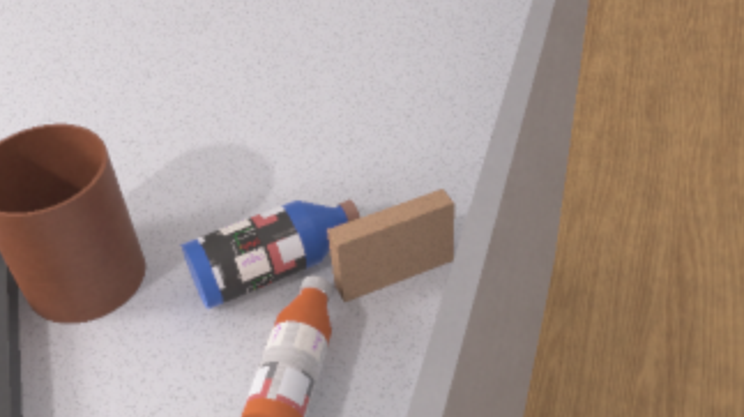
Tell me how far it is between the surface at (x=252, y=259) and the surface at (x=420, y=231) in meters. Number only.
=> 0.163
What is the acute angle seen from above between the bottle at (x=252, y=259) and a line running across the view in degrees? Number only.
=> 27
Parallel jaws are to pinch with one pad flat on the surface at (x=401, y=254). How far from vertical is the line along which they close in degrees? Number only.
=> 90
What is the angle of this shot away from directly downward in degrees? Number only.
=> 45
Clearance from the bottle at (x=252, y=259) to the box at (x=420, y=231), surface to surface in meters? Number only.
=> 0.018
